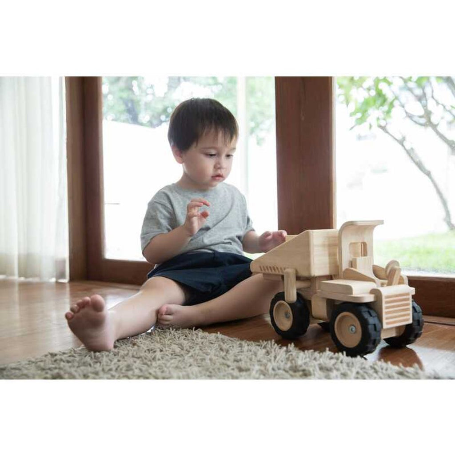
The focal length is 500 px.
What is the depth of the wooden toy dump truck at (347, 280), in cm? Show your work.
Edge pixels: (271, 325), (405, 276)
Physical size ≈ 25.8 cm
Apparent size = √((405 − 271)² + (325 − 276)²) = 143 px
Distance = focal length × physical size ÷ apparent size = 500 × 25.8 ÷ 143 = 90.2 cm
